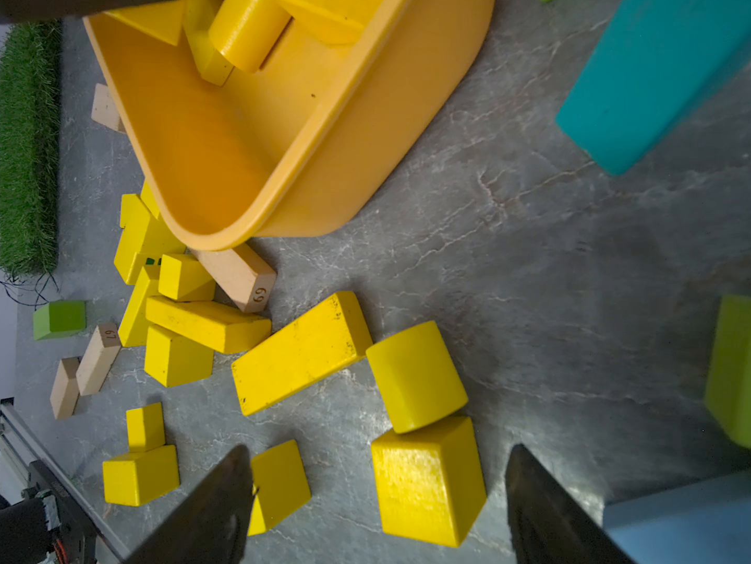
Would a person facing the camera need to reach to their left to get the light blue block near 690,25?
A) no
B) yes
B

Suppose the camera were aimed squarely at the yellow cube near 422,390. Which way, right or left, should it pan to center the smaller cube near 141,476?
A) right
B) left
B

Moving the center of a region of interest from the smaller cube near 141,476 over to the light blue block near 690,25, is the horizontal move to the right or left?
A) right
B) left
A

Under the rule 'ignore the light blue block near 690,25 unless it is the nearer of it and the yellow block near 325,340 to the lens', is the light blue block near 690,25 ignored?
A) no
B) yes
A

If the true camera distance of the smaller cube near 141,476 were mistakenly recorded as the distance of the yellow cube near 422,390, would the recorded value for the yellow cube near 422,390 be too high or too low?
A) too low
B) too high
B

If detections are sorted by top-left-origin y in ascending order, which comes first, the light blue block near 690,25 or the smaller cube near 141,476?
A) the light blue block
B) the smaller cube
A

